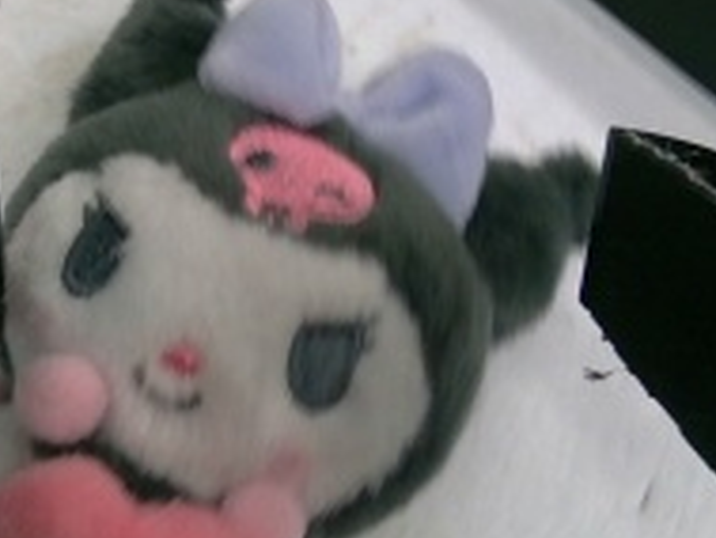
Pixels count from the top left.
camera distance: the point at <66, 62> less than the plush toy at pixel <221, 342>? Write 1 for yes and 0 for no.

0

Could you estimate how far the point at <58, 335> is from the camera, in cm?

Estimated at 9.8 cm.

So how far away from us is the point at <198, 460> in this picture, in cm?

Roughly 9.8 cm from the viewpoint.

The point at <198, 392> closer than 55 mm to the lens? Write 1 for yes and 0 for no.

0

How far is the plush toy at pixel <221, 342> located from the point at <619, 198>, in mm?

Close to 55 mm.

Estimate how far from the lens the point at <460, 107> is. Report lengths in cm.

Close to 12.9 cm.

